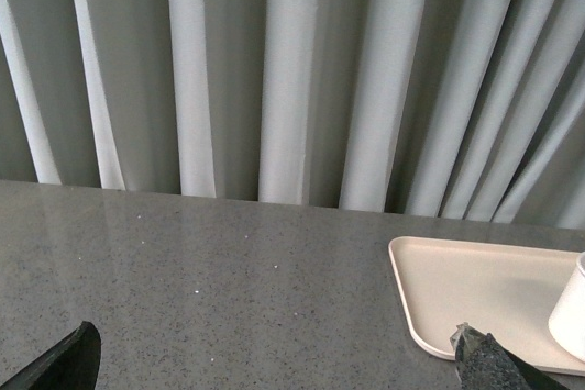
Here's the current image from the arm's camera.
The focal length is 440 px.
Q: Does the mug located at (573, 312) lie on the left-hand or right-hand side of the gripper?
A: right
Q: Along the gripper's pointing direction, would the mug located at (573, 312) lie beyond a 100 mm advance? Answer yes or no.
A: yes
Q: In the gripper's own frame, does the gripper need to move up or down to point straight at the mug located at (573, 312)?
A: down
